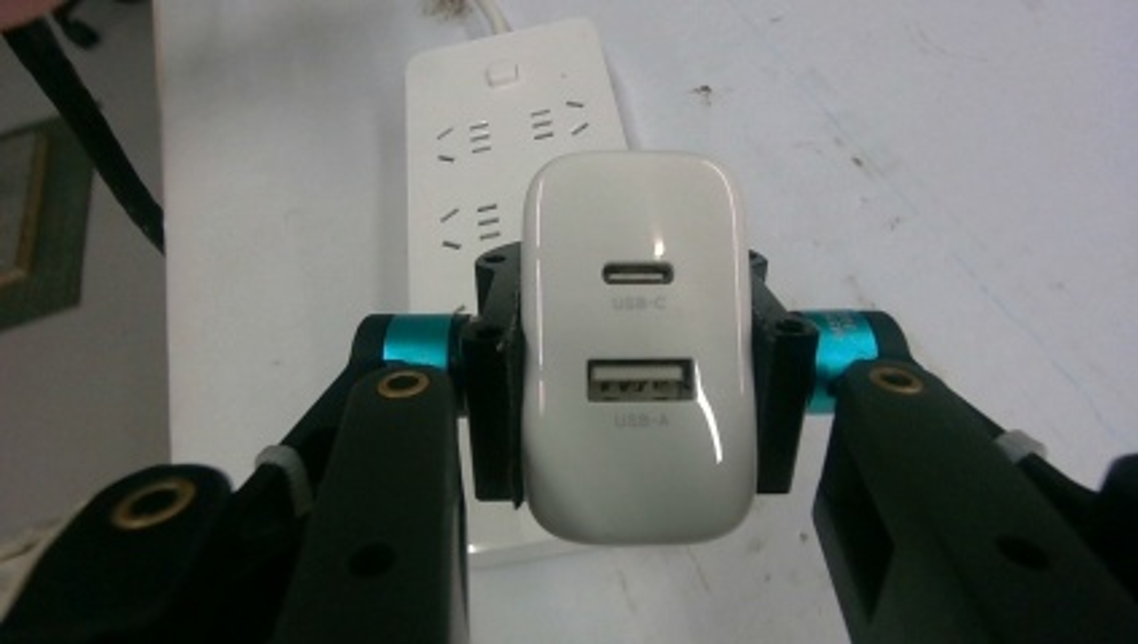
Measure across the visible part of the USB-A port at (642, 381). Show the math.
Physical size ≈ 1.5 cm
Edges: (589, 381), (691, 381)
Apparent size = 691 − 589 = 102 px
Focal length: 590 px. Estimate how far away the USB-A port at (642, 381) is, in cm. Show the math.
Distance = focal length × physical size / apparent size = 590 × 1.5 / 102 = 8.7 cm
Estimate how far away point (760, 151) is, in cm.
24.7
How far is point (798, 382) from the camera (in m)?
0.09
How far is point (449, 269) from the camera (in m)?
0.21
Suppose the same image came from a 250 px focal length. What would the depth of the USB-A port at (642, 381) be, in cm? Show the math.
Distance = focal length × physical size / apparent size = 250 × 1.5 / 102 = 3.7 cm
